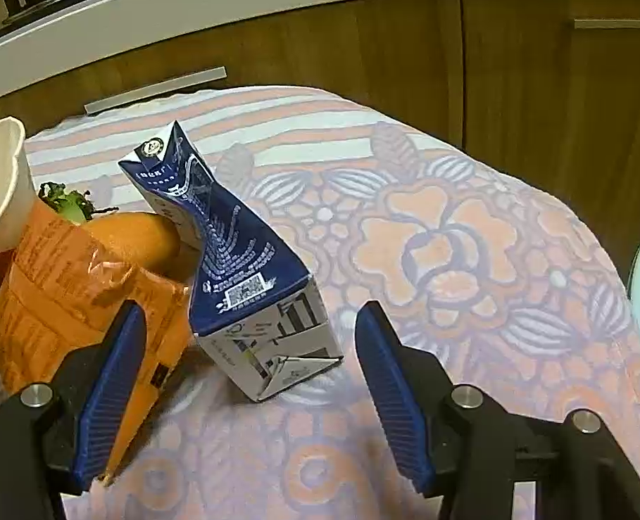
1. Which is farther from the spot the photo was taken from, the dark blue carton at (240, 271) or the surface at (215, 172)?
the surface at (215, 172)
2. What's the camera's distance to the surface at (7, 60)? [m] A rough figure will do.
0.29 m
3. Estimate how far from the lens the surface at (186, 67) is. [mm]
343 mm
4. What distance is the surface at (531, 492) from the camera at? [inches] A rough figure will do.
5 in
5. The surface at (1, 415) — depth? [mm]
62 mm
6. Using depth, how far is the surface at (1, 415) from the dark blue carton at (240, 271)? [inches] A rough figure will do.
3 in
